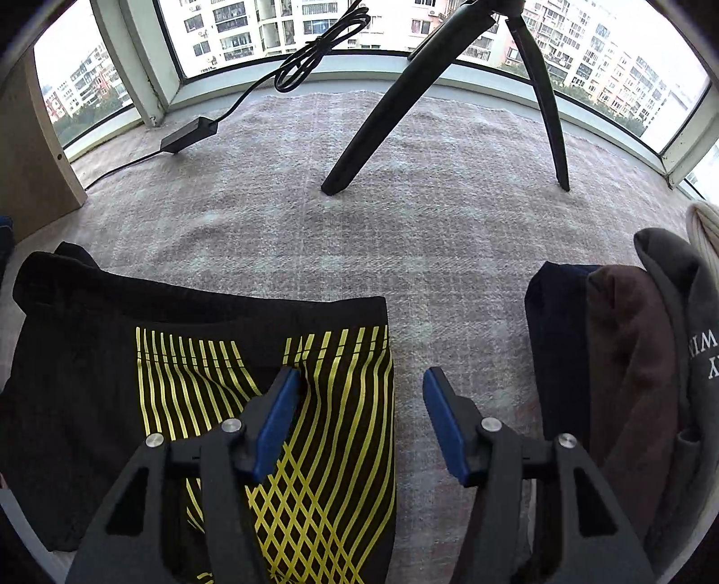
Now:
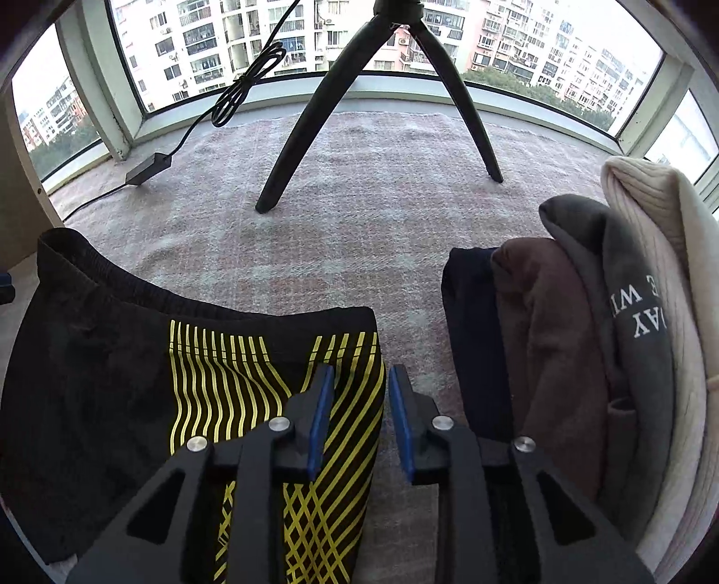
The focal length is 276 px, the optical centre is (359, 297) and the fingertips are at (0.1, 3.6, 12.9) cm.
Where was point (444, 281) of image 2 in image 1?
[531, 294]
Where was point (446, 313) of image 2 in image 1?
[530, 328]
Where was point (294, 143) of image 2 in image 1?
[373, 121]
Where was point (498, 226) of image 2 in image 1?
[568, 238]
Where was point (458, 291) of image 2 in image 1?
[547, 307]
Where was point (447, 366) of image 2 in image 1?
[523, 381]
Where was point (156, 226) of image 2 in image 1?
[197, 199]
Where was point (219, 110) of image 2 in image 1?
[283, 75]
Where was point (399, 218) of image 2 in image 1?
[479, 217]
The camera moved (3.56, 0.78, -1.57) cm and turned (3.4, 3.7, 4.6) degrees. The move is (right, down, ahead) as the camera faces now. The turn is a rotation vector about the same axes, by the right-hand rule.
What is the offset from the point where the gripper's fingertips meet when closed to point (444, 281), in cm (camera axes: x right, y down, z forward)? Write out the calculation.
Same point in image 1: (531, 294)
Lens distortion: too large to triangulate
Depth ≈ 15.5 cm
Right of the camera = (x − centre x) × depth ÷ focal length = (444 − 359) × 15.5 ÷ 276 = 4.8 cm
Down from the camera = (y − centre y) × depth ÷ focal length = (281 − 297) × 15.5 ÷ 276 = -0.9 cm
Offset = (right, down, depth) − fingertips = (4.8, -0.9, 15.5) − (0.1, 3.6, 12.9) = (4.7, -4.5, 2.6) cm
Is that point where the fingertips would close? no
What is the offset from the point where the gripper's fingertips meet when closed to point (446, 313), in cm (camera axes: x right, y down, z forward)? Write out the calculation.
Same point in image 1: (530, 328)
Lens distortion: too large to triangulate
Depth ≈ 14.7 cm
Right of the camera ≈ 4.8 cm
Down from the camera ≈ 0.9 cm
Offset = (right, down, depth) − fingertips = (4.8, 0.9, 14.7) − (0.1, 3.6, 12.9) = (4.7, -2.7, 1.8) cm
Is that point where the fingertips would close? no
